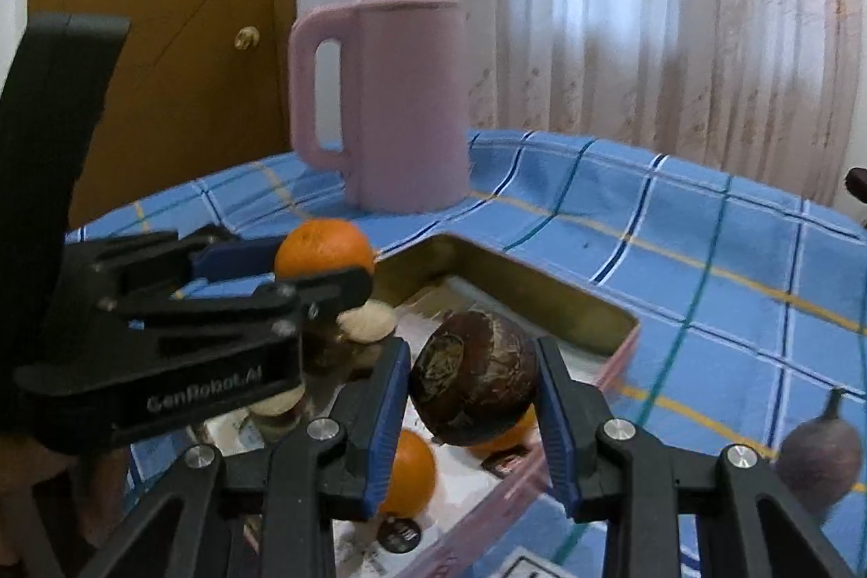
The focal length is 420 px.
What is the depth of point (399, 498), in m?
0.14
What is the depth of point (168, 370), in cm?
7.3
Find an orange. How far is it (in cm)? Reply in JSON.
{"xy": [323, 248], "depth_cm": 17.2}
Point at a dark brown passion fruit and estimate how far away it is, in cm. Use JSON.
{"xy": [473, 377], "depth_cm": 9.8}
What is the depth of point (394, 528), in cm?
14.4
